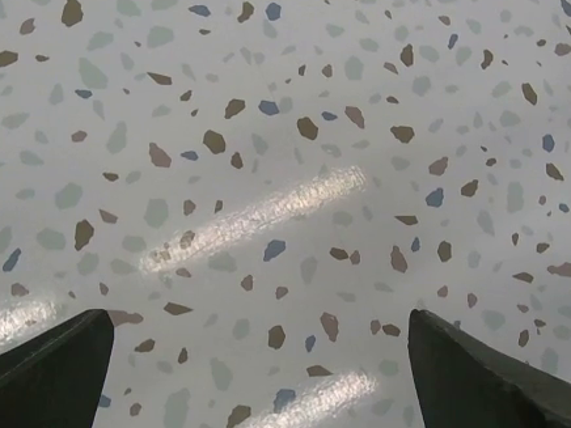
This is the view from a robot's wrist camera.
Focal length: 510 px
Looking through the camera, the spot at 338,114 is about 39.6 cm away.
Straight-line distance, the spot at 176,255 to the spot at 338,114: 16.3 cm.
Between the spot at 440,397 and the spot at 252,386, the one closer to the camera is the spot at 440,397.
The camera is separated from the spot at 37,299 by 32.1 cm.
